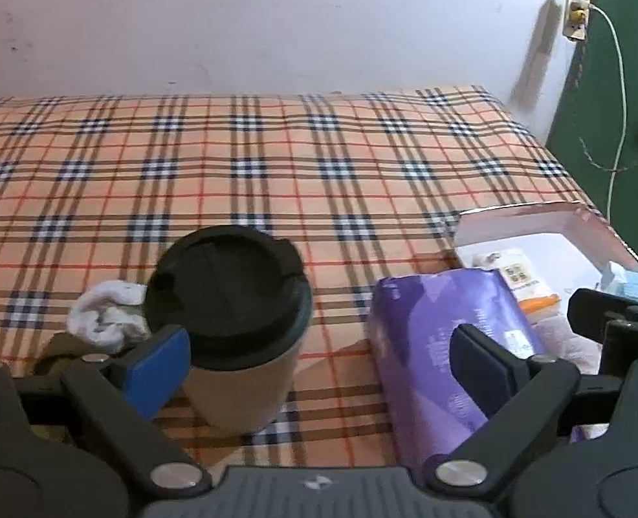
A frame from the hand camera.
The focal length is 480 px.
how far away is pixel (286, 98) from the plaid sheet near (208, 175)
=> roughly 0.219 m
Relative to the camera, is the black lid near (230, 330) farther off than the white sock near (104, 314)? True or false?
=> false
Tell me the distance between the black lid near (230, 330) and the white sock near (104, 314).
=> roughly 0.141 m
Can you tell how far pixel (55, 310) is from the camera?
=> roughly 0.351 m
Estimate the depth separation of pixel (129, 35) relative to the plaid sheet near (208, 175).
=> roughly 0.453 m
